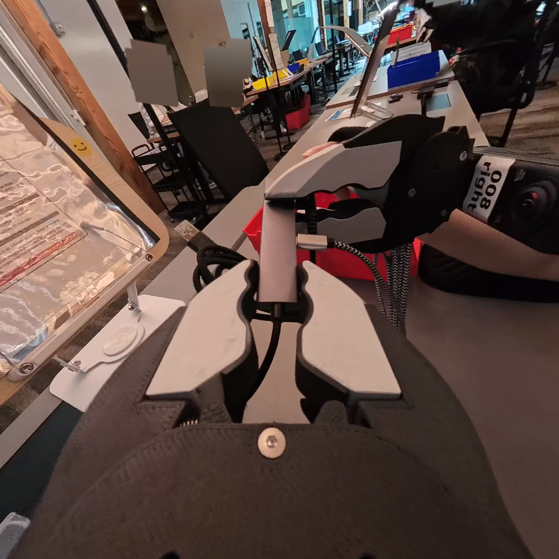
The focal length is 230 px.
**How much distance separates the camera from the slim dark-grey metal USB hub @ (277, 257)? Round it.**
5 in

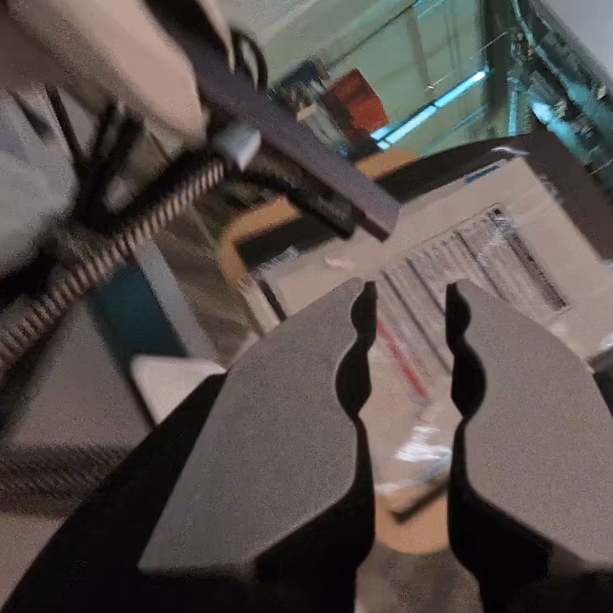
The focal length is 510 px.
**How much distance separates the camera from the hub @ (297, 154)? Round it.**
7 in

